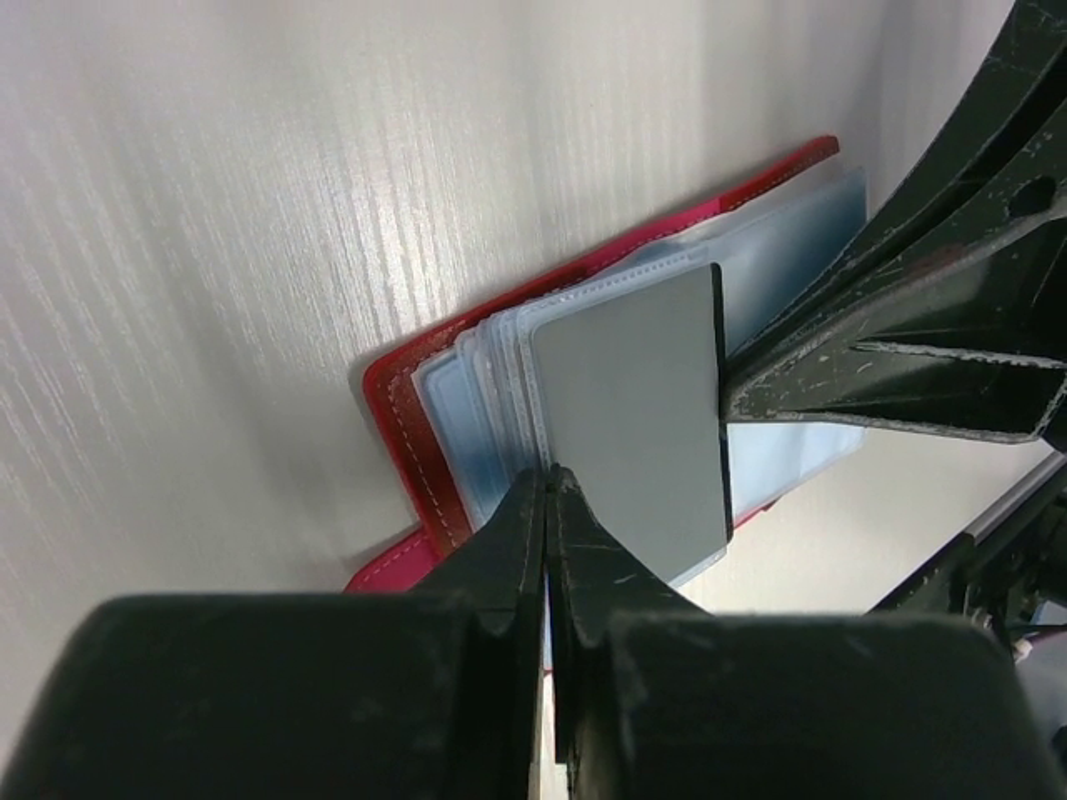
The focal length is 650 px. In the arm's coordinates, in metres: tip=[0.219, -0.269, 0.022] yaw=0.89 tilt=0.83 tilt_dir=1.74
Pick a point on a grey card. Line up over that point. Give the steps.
Grey card: at (627, 365)
Spot straight below the gripper: (516, 468)
Offset right in the image ~ 0.020 m
Offset up in the image ~ 0.026 m
Image right, in the arm's axes = (cos(yaw), sin(yaw)) = (cos(0.89), sin(0.89)) = (0.629, 0.777)
Image up, in the arm's axes = (-sin(yaw), cos(yaw)) = (-0.777, 0.629)
Move = offset right * image right + offset up * image up = 0.020 * (0.629, 0.777) + 0.026 * (-0.777, 0.629) = (-0.008, 0.032) m
New position = tip + move = (0.219, -0.269) + (-0.008, 0.032) = (0.211, -0.237) m
Length of the move = sqrt((-0.008)**2 + 0.032**2) = 0.033 m
Lined up already (within 0.02 m)? 0.033 >= 0.02, so no
